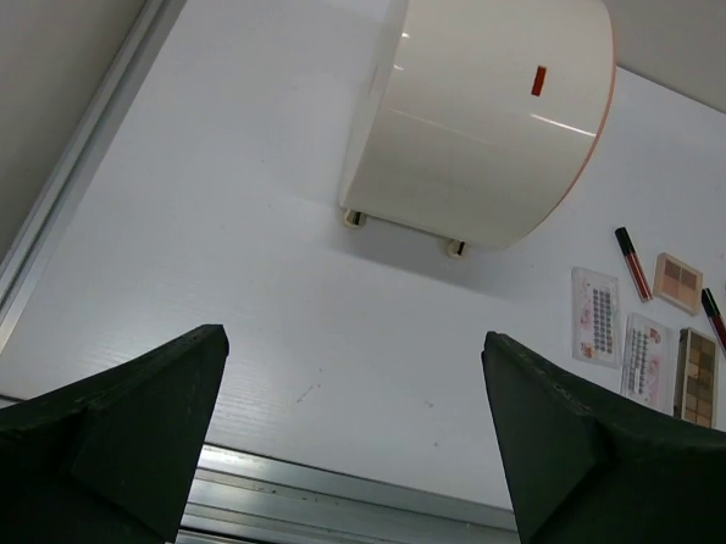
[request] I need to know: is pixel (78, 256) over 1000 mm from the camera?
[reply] no
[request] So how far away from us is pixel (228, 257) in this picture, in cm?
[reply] 49.2 cm
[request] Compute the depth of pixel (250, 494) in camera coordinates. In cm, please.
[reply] 42.0 cm
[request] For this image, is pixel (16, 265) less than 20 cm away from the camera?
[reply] no
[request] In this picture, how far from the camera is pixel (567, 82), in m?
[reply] 0.349 m
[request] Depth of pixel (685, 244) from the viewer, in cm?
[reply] 67.2 cm
